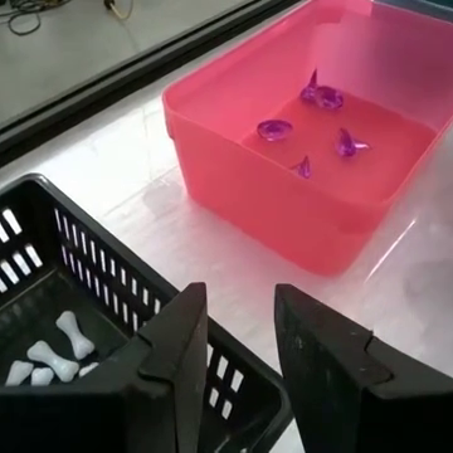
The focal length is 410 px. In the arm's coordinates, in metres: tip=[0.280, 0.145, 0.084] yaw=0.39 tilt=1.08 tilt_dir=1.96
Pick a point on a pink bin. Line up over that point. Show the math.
Pink bin: at (340, 115)
Going straight down, the gripper lands at: (235, 360)
Error right in the picture: about 0.090 m
Error up in the picture: about 0.208 m
Picture right, in the arm's axes = (cos(yaw), sin(yaw)) = (cos(0.39), sin(0.39)) = (0.925, 0.380)
Picture up, in the arm's axes = (-sin(yaw), cos(yaw)) = (-0.380, 0.925)
Move = error right * picture right + error up * picture up = 0.090 * (0.925, 0.380) + 0.208 * (-0.380, 0.925) = (0.004, 0.227) m
Target = tip + move = (0.280, 0.145) + (0.004, 0.227) = (0.284, 0.372) m
Distance to move = sqrt(0.004^2 + 0.227^2) = 0.227 m
Lined up before the move (within 0.02 m)? 0.227 >= 0.02, so no
